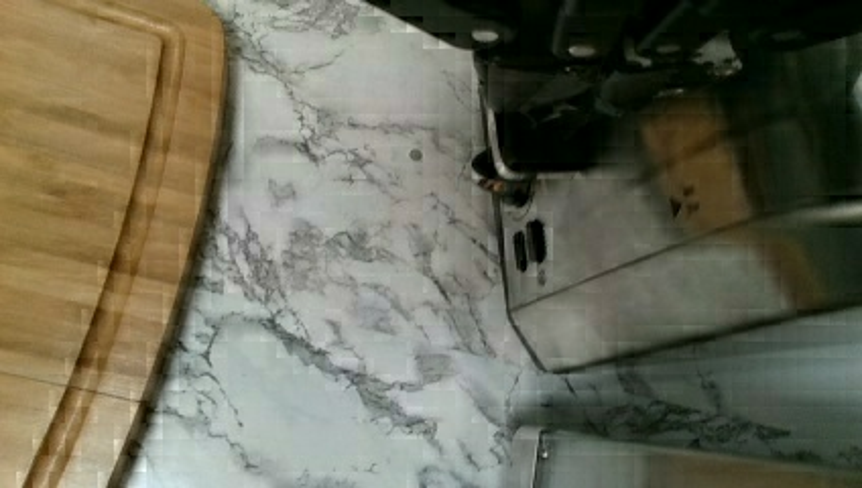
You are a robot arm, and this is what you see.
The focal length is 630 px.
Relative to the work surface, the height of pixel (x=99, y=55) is 0.019 meters.
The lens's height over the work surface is 0.272 meters.
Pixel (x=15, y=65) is 0.019 meters above the work surface.
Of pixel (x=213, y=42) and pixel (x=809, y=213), pixel (x=213, y=42) is lower.
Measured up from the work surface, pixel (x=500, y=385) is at 0.000 meters.
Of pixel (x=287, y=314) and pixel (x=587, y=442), pixel (x=287, y=314) is lower.
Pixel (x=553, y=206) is 0.079 meters above the work surface.
